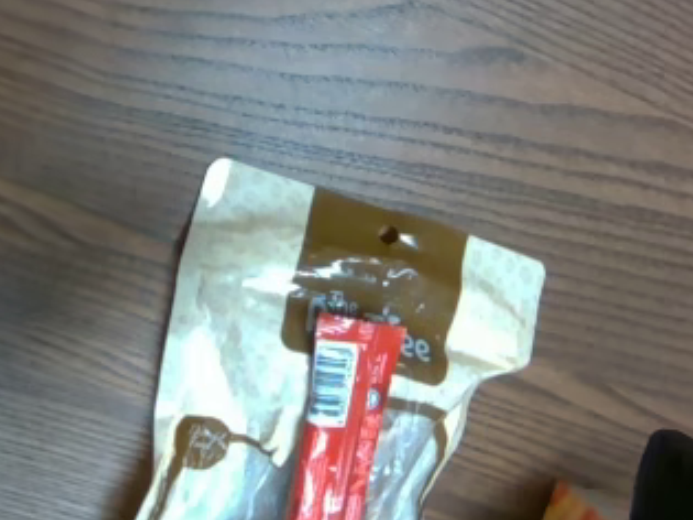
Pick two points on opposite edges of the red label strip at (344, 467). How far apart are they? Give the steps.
Real size ≈ 2.8 cm
Edges: (298, 459), (370, 472)
Size in pixels = √((370 − 298)² + (472 − 459)²) = 73 px
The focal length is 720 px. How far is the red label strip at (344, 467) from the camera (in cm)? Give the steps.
Depth = focal length × real size ÷ size in pixels = 720 × 2.8 ÷ 73 = 27.6 cm
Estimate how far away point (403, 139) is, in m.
0.29
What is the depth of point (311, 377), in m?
0.27
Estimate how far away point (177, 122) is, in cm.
27.6
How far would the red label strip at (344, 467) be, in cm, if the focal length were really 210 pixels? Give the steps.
Depth = focal length × real size ÷ size in pixels = 210 × 2.8 ÷ 73 = 8.1 cm
